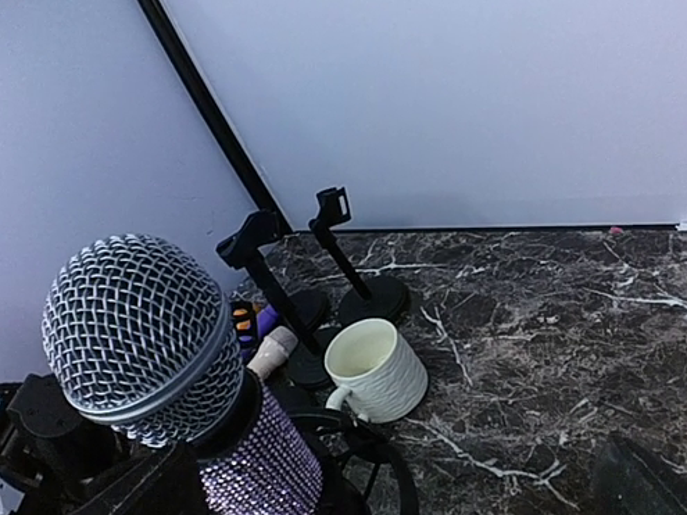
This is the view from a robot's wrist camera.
(1) After rotating this photo by 360 degrees, is the microphone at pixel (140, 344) to the right or left of the white mug?
Solution: left
(2) An arm moving in from the image's left side grabs the first object it reaches horizontally. Which is it, the microphone or the white mug?
Solution: the microphone
(3) If two balls were rolled at equal speed straight from the camera, one to the microphone and one to the white mug, which object would be hit later, the microphone or the white mug?
Solution: the white mug
(4) Of the statements the white mug is nearer or the microphone is nearer, regarding closeness to the lens, which one holds?
Solution: the microphone is nearer
